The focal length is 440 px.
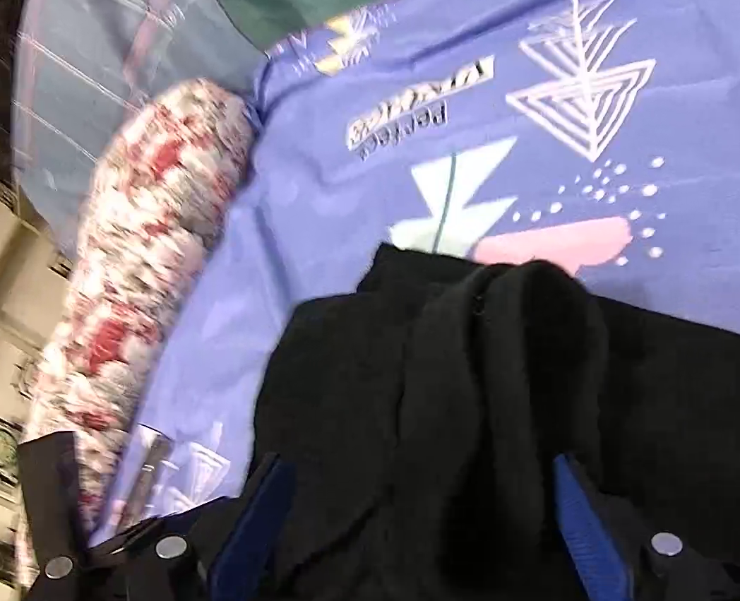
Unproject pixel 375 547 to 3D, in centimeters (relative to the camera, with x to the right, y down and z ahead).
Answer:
(0.0, 11.0, 17.3)

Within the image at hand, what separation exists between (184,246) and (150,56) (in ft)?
1.412

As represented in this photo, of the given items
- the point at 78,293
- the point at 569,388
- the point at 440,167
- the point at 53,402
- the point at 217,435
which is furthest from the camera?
the point at 78,293

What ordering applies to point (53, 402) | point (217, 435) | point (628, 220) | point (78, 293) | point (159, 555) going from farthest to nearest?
1. point (78, 293)
2. point (53, 402)
3. point (217, 435)
4. point (628, 220)
5. point (159, 555)

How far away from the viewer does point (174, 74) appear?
68.0 cm

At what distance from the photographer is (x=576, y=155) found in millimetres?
227

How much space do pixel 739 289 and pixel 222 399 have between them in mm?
402

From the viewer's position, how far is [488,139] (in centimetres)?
28.1

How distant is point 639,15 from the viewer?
0.722 feet

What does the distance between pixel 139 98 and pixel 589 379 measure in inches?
37.44

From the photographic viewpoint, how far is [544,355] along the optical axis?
0.460 feet

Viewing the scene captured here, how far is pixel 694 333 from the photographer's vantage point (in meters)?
0.122

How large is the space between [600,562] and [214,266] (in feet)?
1.819

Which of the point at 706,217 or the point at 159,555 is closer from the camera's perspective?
the point at 159,555

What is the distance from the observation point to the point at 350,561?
17.8 centimetres

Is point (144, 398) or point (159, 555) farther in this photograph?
point (144, 398)

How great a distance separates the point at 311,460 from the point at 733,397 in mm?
199

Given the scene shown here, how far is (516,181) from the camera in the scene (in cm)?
25.2

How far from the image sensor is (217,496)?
1.065 feet

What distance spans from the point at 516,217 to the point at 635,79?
0.125 meters

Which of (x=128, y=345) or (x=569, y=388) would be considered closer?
(x=569, y=388)

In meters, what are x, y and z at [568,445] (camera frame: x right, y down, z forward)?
(0.065, 0.047, 0.127)

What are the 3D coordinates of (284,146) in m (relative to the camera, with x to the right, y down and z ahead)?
(-0.114, -0.200, 0.534)
